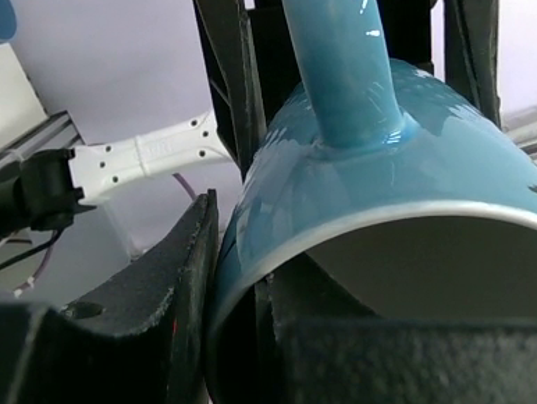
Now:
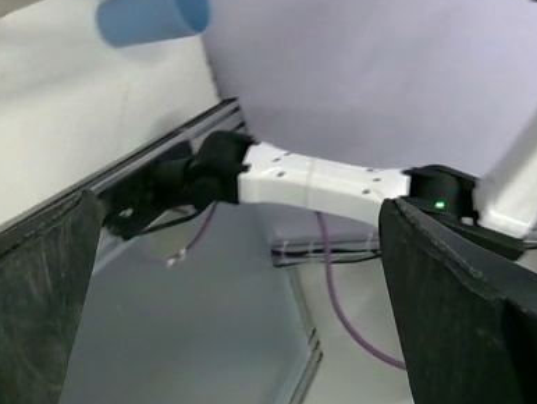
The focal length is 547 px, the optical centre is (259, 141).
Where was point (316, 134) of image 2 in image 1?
hidden
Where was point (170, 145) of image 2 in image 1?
out of view
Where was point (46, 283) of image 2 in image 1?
on the gripper
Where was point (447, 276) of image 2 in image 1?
on the gripper
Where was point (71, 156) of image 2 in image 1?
out of view
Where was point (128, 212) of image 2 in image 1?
out of view
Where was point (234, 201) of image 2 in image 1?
[76, 211]
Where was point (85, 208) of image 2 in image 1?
on the gripper
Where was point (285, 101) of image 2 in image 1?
[117, 105]
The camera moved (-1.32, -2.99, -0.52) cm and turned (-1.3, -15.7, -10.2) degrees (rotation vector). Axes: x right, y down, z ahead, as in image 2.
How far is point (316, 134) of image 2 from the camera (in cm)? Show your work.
Same point in image 1: hidden, so can't triangulate
Depth by eye ≈ 95.3 cm
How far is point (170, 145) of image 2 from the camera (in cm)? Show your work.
Same point in image 1: out of view, so can't triangulate
Depth by eye ≈ 78.0 cm
